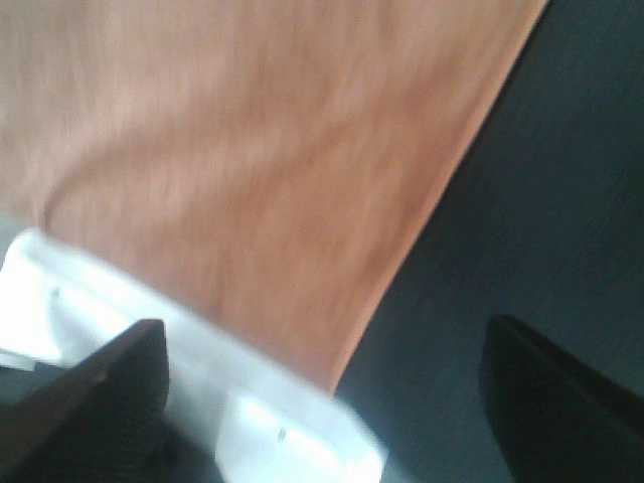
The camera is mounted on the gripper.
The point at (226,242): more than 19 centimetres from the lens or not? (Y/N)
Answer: Y
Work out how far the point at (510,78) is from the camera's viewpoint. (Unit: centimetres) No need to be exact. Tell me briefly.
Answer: Roughly 20 centimetres.
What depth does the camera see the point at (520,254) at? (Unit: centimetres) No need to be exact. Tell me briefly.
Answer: Its depth is about 21 centimetres.
